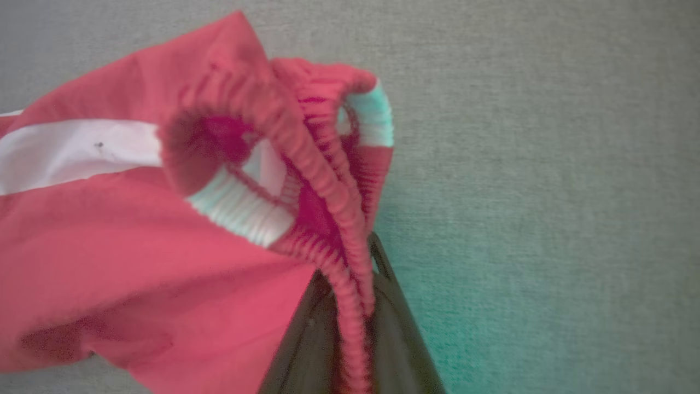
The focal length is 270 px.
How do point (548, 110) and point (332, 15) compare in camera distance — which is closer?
point (548, 110)

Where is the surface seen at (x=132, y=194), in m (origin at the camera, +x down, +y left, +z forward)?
(-0.012, 0.107, 0.129)

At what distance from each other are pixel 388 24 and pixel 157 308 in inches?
7.33

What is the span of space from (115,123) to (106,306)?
89mm

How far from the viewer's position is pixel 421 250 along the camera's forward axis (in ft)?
0.40

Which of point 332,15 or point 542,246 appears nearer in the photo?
point 542,246

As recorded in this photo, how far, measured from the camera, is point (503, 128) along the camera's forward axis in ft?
0.40

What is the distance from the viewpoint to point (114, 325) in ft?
0.44

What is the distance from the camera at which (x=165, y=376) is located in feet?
0.42

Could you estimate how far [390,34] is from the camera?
0.454 feet

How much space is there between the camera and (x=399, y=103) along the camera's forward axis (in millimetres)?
131

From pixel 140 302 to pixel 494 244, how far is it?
0.17 metres

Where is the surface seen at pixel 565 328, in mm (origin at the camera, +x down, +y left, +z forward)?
(45, -89, 108)

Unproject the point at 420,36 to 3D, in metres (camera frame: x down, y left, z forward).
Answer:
(-0.093, -0.036, 0.136)

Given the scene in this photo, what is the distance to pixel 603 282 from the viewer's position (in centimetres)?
10.8

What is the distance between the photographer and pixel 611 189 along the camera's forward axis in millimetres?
112

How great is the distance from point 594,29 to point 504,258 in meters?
0.12

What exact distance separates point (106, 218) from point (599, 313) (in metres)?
0.23

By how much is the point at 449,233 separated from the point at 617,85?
0.11 metres

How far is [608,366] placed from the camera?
0.341 ft
